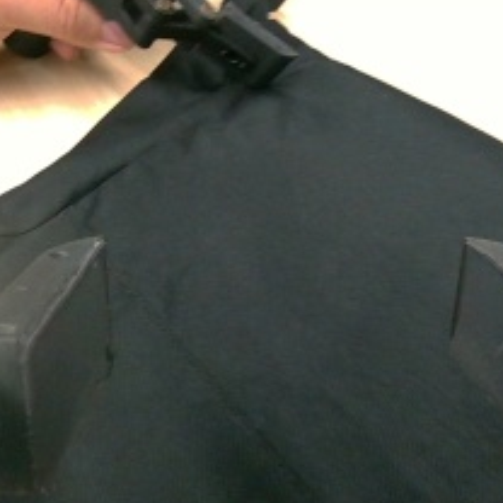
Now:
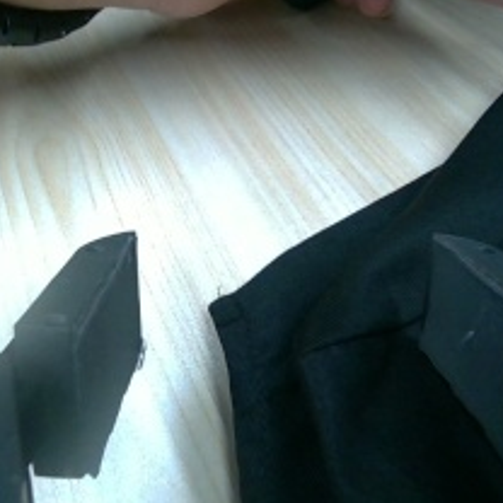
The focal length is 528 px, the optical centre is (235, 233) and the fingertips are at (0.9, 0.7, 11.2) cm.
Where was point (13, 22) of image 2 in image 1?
out of view
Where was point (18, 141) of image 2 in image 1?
out of view
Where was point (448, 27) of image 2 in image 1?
[120, 64]
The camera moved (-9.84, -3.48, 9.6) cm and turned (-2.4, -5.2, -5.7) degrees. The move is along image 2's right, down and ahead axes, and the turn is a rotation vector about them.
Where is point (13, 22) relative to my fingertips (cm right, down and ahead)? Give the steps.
Match in image 1: out of view, so can't triangulate
Depth ≈ 15.2 cm
Right of the camera = (x - centre x) · depth / focal length = (13 - 235) · 15.2 / 528 = -6.4 cm
Down from the camera = (y - centre y) · depth / focal length = (22 - 233) · 15.2 / 528 = -6.1 cm
From the fingertips = (right, down, depth) - fingertips = (-6.4, -6.1, 15.2) - (0.9, 0.7, 11.2) = (-7.3, -6.8, 4.0) cm
Between the fingers? no
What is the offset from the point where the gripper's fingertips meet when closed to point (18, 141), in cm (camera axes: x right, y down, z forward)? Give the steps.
Match in image 1: out of view, so can't triangulate
Depth ≈ 17.4 cm
Right of the camera = (x - centre x) · depth / focal length = (18 - 235) · 17.4 / 528 = -7.2 cm
Down from the camera = (y - centre y) · depth / focal length = (141 - 233) · 17.4 / 528 = -3.0 cm
From the fingertips = (right, down, depth) - fingertips = (-7.2, -3.0, 17.4) - (0.9, 0.7, 11.2) = (-8.1, -3.7, 6.2) cm
Between the fingers? no
